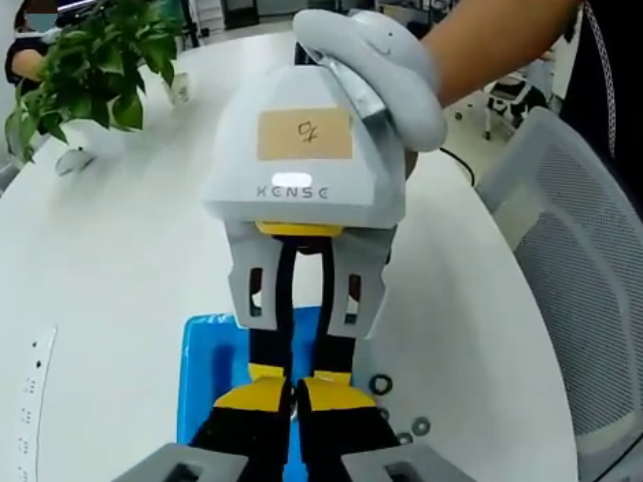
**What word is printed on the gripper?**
The word "KENSE" is printed on it.

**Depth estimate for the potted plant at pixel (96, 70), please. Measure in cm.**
28.9 centimetres.

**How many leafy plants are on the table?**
There is one leafy plant on the table.

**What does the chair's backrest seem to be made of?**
It seems to be made of grey mesh with a plastic frame.

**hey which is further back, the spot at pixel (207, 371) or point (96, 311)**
Point (96, 311).

